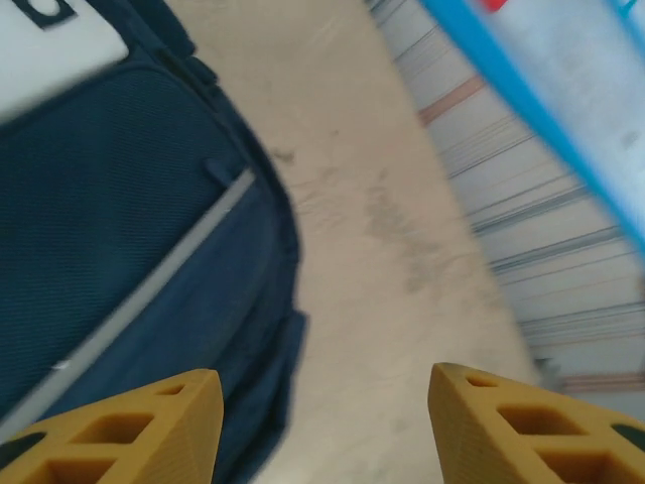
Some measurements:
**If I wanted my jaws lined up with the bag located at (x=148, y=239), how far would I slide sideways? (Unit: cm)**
Left 10.1 centimeters

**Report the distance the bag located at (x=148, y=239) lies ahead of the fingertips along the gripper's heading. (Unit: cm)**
13.6 centimeters

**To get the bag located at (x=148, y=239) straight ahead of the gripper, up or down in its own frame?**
Down

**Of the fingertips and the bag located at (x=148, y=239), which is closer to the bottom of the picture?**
The fingertips

